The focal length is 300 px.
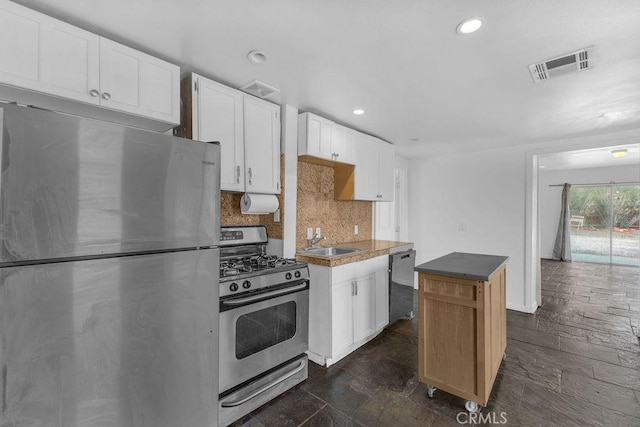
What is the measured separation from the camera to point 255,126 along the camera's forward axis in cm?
249

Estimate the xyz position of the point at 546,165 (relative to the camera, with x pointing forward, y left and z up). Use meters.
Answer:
(6.59, -5.03, 1.07)

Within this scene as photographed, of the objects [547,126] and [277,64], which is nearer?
[277,64]

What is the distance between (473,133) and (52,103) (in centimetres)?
392

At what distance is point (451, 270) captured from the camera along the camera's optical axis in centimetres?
208

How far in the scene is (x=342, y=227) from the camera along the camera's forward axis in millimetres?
3789

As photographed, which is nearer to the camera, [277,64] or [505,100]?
[277,64]

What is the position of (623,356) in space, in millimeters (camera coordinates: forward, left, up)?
(2775, -2835, -1336)

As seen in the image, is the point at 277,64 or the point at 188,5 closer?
the point at 188,5

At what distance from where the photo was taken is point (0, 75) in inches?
52.7

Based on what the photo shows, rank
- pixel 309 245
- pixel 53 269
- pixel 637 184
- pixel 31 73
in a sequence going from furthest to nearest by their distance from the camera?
pixel 637 184 > pixel 309 245 > pixel 31 73 > pixel 53 269

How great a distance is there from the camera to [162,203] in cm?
149

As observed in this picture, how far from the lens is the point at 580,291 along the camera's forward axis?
500cm

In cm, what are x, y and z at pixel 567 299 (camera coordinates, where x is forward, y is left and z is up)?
(457, -380, -132)

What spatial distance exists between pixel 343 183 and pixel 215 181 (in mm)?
2053

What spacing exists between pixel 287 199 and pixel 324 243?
3.10 ft

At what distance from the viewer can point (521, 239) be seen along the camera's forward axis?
4.16 metres

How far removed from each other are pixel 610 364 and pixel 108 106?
14.3 feet

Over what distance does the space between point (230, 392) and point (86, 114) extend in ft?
6.18

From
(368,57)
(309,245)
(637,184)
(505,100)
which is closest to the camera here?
(368,57)

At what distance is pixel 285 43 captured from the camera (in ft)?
5.82

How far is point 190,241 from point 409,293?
111 inches

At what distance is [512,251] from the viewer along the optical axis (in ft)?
13.9
